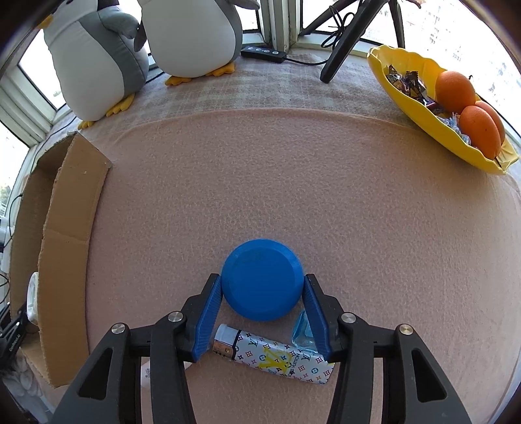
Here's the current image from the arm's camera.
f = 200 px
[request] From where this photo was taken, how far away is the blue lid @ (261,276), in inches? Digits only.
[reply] 4
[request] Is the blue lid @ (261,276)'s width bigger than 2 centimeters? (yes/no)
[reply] yes
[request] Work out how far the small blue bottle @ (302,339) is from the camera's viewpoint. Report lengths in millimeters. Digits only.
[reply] 111
